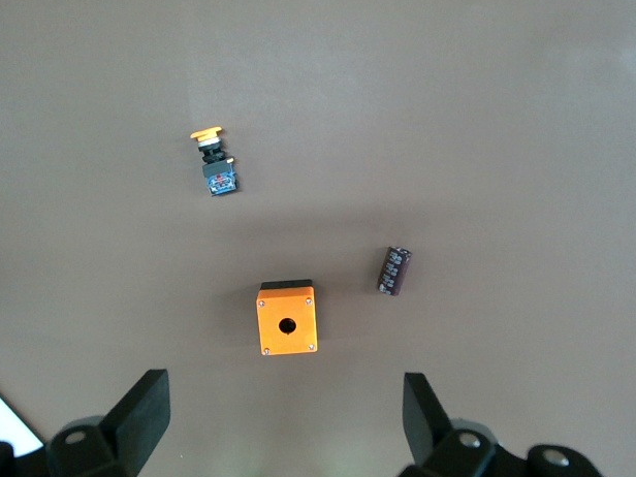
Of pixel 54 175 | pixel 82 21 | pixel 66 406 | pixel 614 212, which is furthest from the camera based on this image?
pixel 66 406

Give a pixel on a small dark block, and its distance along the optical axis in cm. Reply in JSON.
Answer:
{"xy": [393, 268], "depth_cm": 53.0}

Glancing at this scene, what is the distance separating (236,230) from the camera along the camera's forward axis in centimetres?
53.2

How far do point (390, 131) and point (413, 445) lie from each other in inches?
17.08

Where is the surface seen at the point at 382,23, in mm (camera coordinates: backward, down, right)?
(-477, -259, 78)

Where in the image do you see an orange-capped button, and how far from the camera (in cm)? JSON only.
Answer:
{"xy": [216, 165], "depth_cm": 48.6}

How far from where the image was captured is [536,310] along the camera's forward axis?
58.0 centimetres

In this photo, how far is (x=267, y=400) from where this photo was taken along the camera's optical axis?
1.963 feet

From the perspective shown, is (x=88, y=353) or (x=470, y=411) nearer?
(x=88, y=353)

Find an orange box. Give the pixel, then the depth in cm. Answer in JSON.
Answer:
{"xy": [288, 319], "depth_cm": 51.5}

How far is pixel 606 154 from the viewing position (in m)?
0.528

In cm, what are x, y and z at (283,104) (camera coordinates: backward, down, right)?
(-49.6, -16.6, -4.3)

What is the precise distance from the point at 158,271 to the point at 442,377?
441mm

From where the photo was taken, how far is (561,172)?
0.531m

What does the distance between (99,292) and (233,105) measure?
0.314 meters

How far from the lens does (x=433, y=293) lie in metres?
0.567

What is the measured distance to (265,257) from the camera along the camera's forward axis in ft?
1.783

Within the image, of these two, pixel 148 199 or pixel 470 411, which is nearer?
pixel 148 199

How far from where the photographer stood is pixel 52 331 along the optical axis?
55.7 centimetres

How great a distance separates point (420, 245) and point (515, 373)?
259 millimetres
